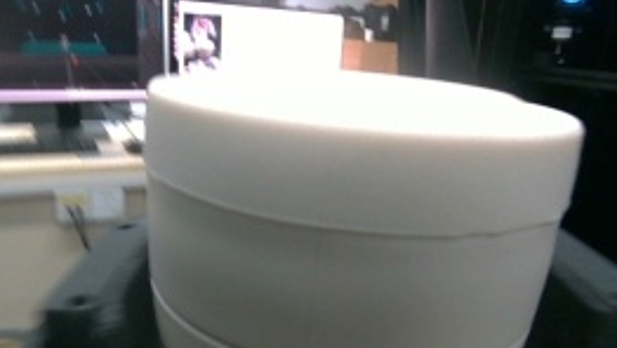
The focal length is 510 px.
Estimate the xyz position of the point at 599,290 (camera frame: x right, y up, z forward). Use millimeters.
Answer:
(41, -17, 74)

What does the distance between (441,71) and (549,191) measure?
1.415m

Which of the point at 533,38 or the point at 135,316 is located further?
the point at 533,38

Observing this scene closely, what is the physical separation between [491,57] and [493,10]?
0.115 m

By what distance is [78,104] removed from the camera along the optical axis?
1.665 m

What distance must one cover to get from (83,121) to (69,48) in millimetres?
292

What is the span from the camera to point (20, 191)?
1232 millimetres

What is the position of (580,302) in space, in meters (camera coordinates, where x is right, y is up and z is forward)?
(0.039, -0.018, 0.074)

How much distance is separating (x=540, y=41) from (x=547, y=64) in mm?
63

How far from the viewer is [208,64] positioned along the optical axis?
5.571 feet

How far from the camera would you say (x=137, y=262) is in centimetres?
8.0

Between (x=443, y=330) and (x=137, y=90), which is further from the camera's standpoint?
(x=137, y=90)

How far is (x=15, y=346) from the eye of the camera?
0.062 meters

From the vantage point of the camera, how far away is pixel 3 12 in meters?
1.432

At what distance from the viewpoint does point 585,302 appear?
0.240 ft

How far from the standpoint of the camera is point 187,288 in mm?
66

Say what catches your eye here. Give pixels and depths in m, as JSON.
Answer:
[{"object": "white-lidded jar", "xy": [361, 248], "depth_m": 0.056}]

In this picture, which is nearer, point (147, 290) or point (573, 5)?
point (147, 290)
